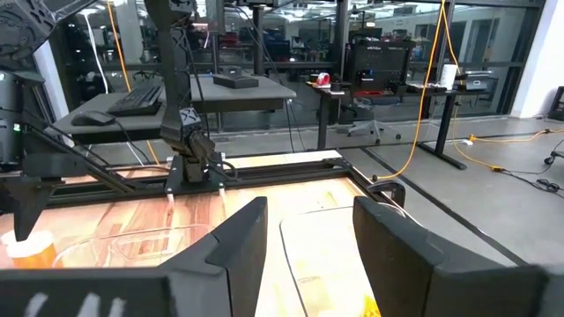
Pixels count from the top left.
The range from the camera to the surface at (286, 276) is 0.41 meters.
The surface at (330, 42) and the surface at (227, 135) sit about 1.70 meters from each other.
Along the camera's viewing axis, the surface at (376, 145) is 3.27 meters out.
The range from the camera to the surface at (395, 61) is 2.23 meters.
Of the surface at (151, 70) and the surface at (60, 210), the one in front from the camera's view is the surface at (60, 210).
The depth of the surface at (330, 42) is 3.53 meters.
